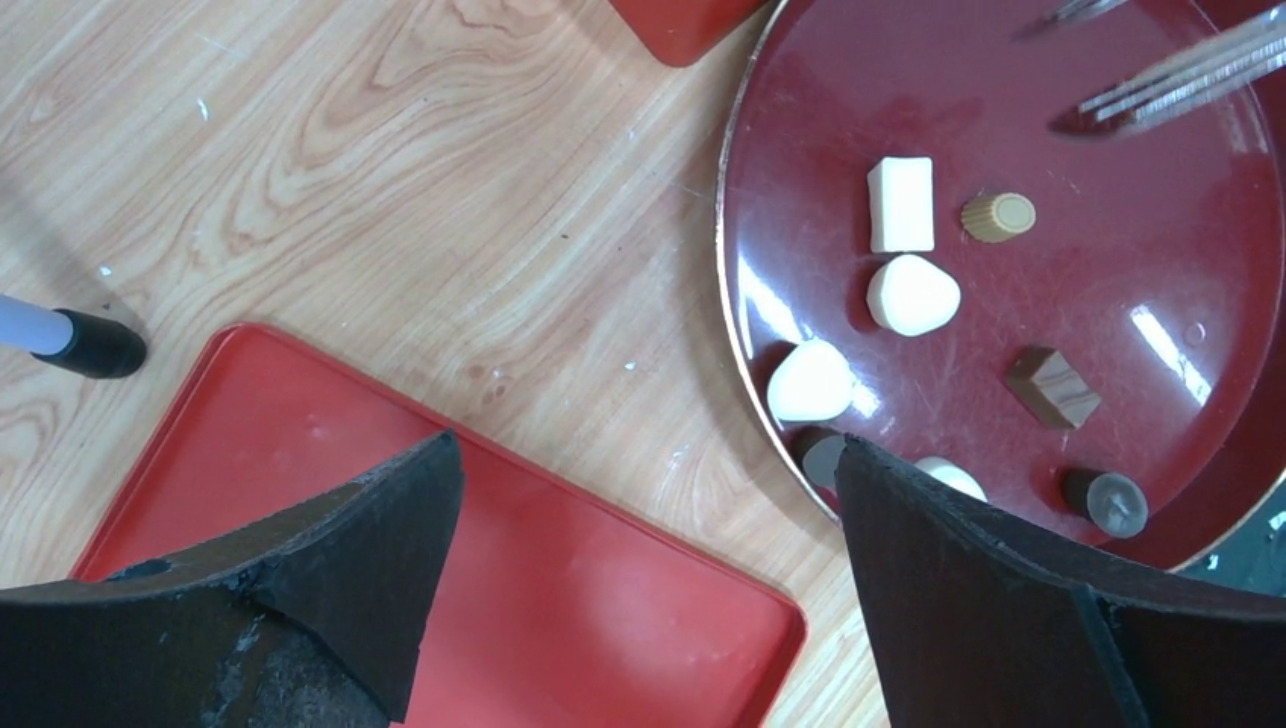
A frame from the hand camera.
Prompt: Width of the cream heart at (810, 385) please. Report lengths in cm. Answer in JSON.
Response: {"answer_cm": 3.3}

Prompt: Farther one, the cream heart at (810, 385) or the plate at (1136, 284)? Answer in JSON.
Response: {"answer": "plate"}

